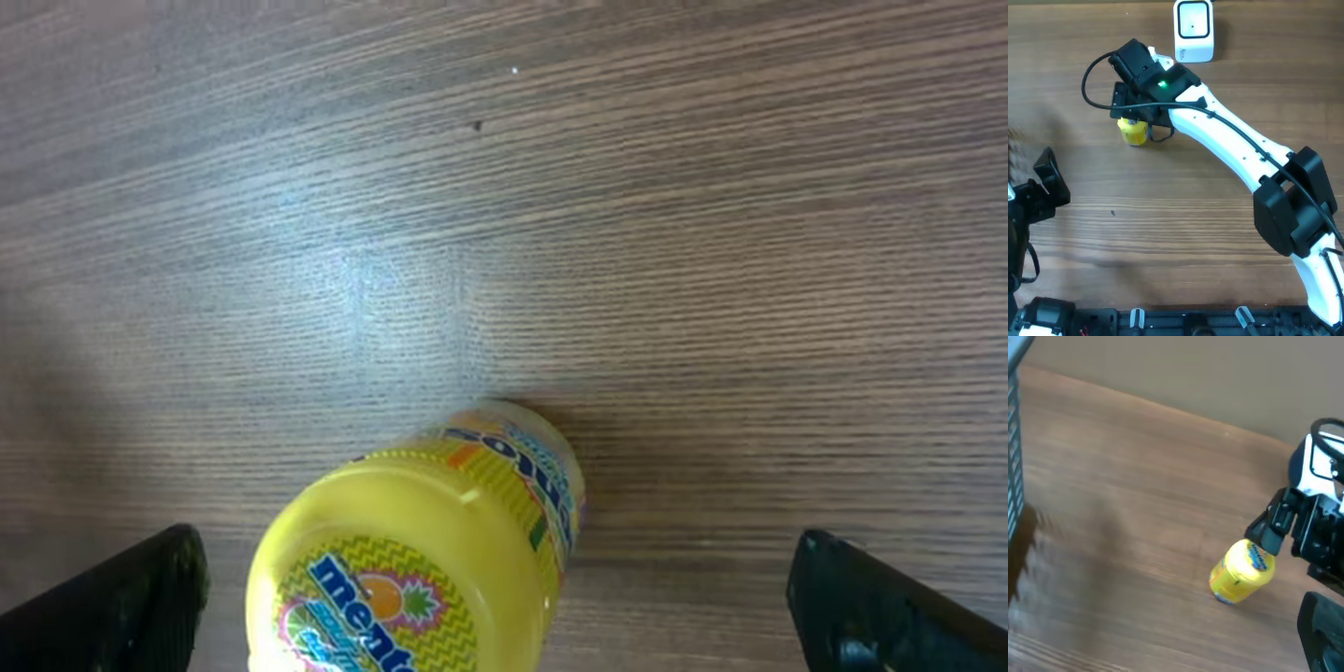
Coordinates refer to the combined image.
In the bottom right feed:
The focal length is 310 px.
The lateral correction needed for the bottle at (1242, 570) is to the right.
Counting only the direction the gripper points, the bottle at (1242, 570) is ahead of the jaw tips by 0.217 m.
